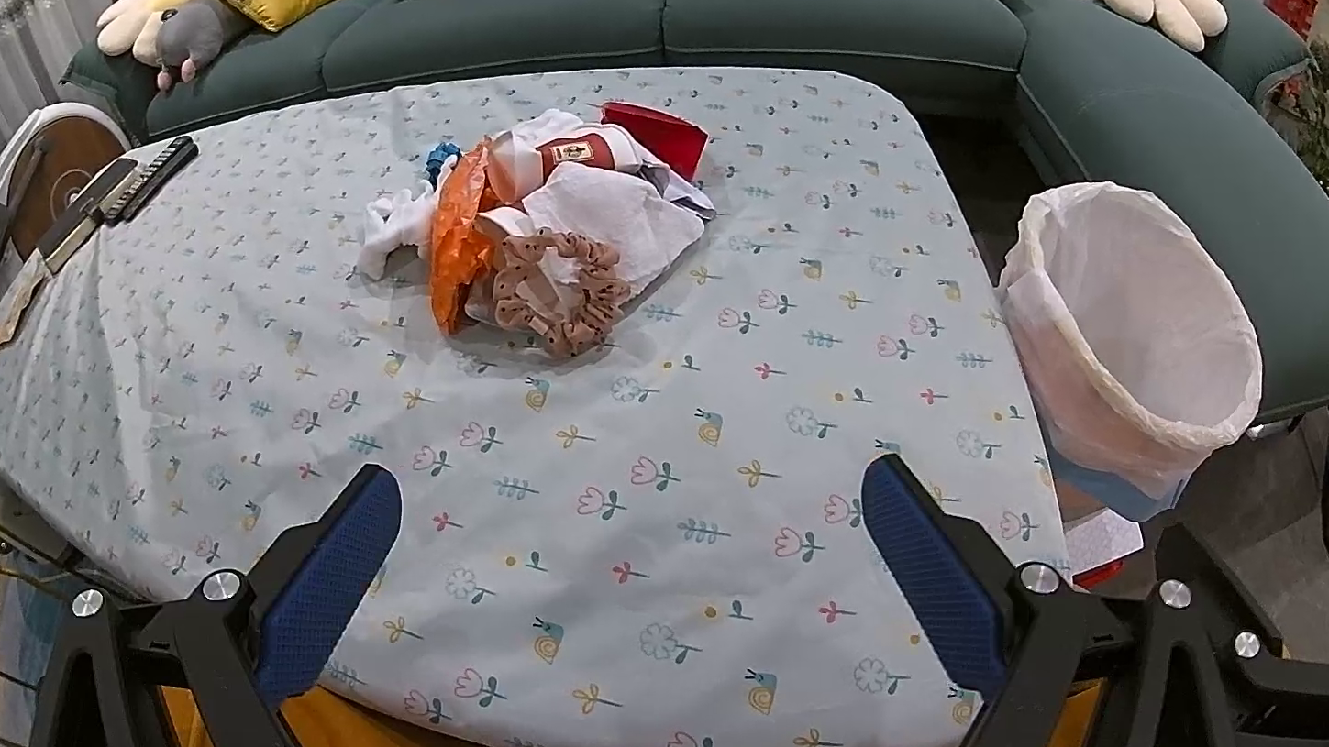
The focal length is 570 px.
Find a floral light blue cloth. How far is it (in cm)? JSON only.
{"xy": [632, 568], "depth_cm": 24.1}
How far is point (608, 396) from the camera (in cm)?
30.8
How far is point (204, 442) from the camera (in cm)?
30.1
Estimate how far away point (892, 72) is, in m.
0.880
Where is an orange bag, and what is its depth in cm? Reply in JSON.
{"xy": [459, 250], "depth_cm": 32.3}
